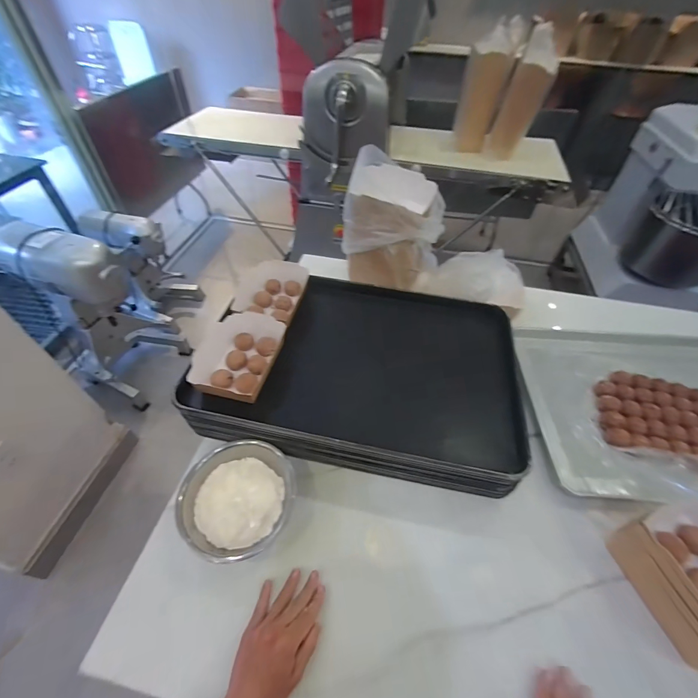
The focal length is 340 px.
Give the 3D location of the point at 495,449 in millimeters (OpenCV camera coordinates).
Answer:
(229, 156, 532)

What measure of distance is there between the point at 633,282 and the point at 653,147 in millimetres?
678

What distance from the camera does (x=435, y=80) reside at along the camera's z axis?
1804 mm

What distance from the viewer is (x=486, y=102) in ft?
4.921

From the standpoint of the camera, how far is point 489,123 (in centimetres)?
155.2

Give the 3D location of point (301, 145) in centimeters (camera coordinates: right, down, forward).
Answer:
(-21.1, -90.0, 150.1)

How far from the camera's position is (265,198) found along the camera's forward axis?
2.234 meters

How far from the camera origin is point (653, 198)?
1590mm

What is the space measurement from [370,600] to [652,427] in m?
0.623

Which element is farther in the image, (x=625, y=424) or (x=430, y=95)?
(x=430, y=95)

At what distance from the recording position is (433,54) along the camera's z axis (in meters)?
1.731

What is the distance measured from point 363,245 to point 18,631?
5.825 feet

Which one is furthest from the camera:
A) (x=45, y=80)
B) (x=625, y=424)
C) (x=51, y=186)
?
(x=51, y=186)

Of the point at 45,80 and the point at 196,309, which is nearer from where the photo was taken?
the point at 45,80

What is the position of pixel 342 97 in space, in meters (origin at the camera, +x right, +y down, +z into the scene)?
(-0.025, -0.993, 1.340)

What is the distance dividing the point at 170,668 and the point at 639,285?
218.4cm

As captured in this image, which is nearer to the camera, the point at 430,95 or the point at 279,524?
the point at 279,524

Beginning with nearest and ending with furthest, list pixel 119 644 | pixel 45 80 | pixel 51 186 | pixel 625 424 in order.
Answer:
1. pixel 119 644
2. pixel 625 424
3. pixel 45 80
4. pixel 51 186

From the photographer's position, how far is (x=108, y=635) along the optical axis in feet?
1.563

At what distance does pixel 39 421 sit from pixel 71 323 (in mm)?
550

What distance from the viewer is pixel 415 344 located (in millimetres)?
591

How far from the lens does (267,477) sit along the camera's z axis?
0.596 meters

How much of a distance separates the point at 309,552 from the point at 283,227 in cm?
178.8
